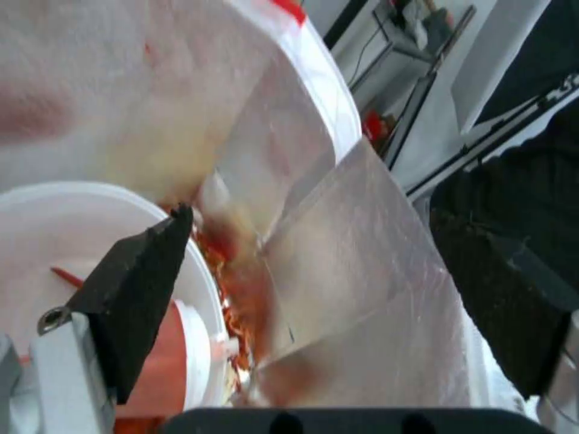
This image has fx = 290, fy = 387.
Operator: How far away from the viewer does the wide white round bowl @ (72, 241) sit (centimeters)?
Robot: About 29.7 cm.
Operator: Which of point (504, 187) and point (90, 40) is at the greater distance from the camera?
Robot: Point (504, 187).
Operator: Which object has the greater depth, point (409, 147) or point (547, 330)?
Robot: Point (409, 147).
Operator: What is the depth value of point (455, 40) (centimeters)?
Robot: About 197.0 cm.
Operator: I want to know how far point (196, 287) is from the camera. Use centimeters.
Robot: About 32.2 cm.
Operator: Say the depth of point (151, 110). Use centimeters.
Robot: About 29.6 cm.
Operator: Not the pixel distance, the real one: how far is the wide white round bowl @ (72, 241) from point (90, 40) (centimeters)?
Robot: About 15.5 cm.
